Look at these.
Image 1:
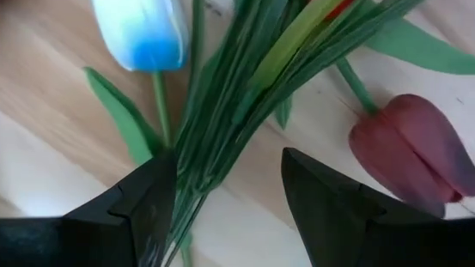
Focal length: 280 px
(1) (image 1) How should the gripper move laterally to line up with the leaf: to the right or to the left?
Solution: left
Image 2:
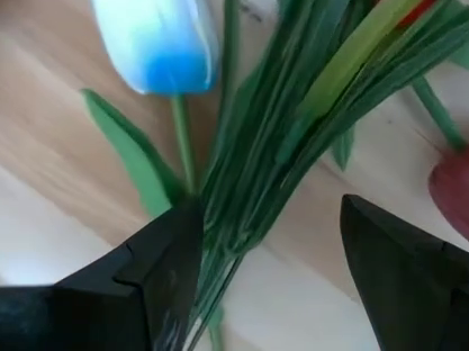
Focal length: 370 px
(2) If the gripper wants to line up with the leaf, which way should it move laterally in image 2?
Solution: left
